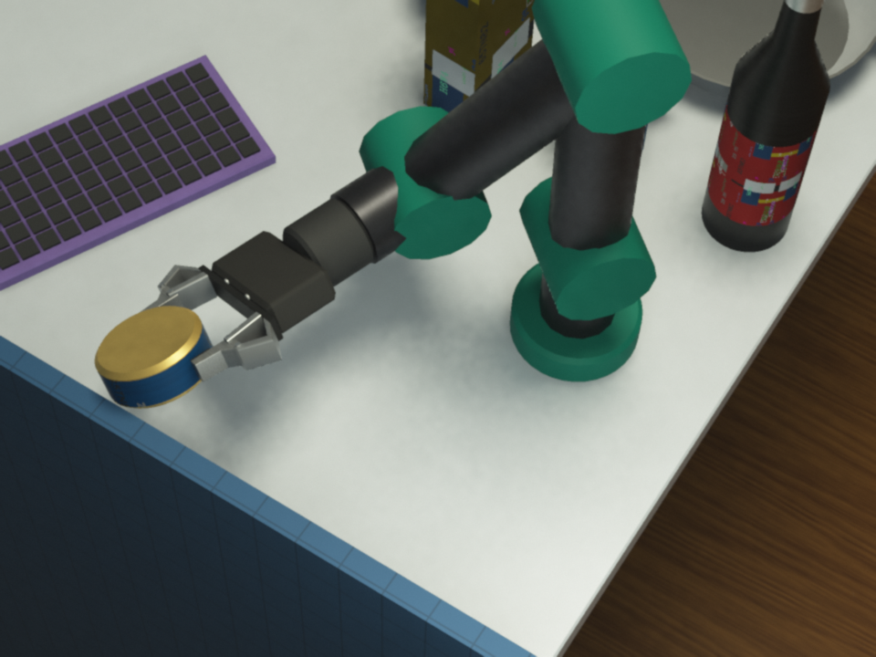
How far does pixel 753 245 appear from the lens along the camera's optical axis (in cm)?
168.5

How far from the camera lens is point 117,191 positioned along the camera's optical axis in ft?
5.550

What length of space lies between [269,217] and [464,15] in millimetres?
242

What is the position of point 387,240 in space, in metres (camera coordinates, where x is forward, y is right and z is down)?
(1.519, -0.039, -0.067)

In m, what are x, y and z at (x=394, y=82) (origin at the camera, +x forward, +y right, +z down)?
(1.781, -0.039, -0.221)

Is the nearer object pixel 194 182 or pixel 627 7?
pixel 627 7

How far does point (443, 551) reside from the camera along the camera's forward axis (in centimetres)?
154.1

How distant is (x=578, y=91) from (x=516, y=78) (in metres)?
0.093

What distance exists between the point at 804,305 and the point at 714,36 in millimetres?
959

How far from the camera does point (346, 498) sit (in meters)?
1.563

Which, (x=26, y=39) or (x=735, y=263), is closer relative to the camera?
(x=735, y=263)

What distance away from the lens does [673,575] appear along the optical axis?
8.181 ft

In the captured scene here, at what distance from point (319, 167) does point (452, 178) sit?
276mm

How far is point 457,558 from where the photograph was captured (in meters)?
1.538

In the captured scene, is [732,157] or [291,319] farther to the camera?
[732,157]

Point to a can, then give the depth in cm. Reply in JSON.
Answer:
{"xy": [151, 357], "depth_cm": 144.7}

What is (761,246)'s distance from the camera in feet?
5.538

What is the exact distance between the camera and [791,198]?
1643 millimetres
